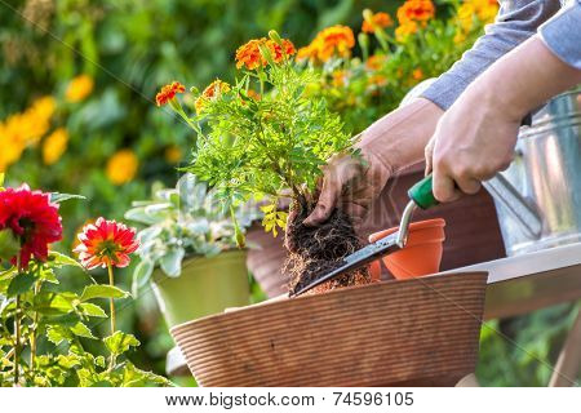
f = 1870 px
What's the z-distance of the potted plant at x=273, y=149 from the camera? 2.091 metres
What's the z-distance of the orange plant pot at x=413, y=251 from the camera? 2.180 metres
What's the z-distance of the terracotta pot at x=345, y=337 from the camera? 1.917 metres
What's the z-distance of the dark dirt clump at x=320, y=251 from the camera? 2.092 metres
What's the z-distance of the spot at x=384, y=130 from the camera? 2.175 metres
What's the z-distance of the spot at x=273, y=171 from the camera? 2.107 metres
